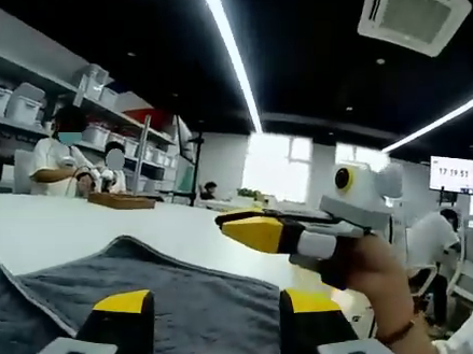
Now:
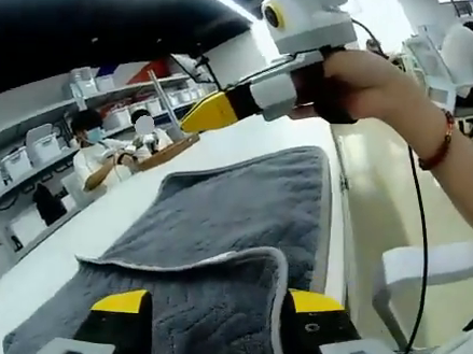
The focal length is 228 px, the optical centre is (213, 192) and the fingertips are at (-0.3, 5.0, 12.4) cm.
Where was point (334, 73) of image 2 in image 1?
[361, 250]
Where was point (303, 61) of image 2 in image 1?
[349, 232]
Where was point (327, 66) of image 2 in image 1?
[359, 242]
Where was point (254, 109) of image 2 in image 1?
[291, 249]
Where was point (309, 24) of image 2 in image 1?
[370, 205]
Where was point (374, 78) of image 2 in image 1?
[385, 265]
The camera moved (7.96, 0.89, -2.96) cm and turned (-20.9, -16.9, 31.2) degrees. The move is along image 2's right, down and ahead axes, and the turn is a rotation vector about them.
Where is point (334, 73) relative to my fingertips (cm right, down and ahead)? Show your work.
Match in image 1: (361, 250)
Lens distortion: too large to triangulate
Depth ≈ 15.2 cm
Right of the camera ≈ 10.1 cm
Down from the camera ≈ -9.9 cm
From the fingertips = (right, down, depth) − fingertips = (10.1, -9.9, 15.2) − (-0.3, 5.0, 12.4) = (10.4, -14.9, 2.8) cm
If I closed now, would that point be between the fingertips? no
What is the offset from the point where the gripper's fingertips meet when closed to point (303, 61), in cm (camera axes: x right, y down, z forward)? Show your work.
Match in image 1: (349, 232)
Lens distortion: too large to triangulate
Depth ≈ 14.7 cm
Right of the camera ≈ 7.0 cm
Down from the camera ≈ -10.2 cm
From the fingertips = (right, down, depth) − fingertips = (7.0, -10.2, 14.7) − (-0.3, 5.0, 12.4) = (7.3, -15.2, 2.3) cm
If I closed now, would that point be between the fingertips? no
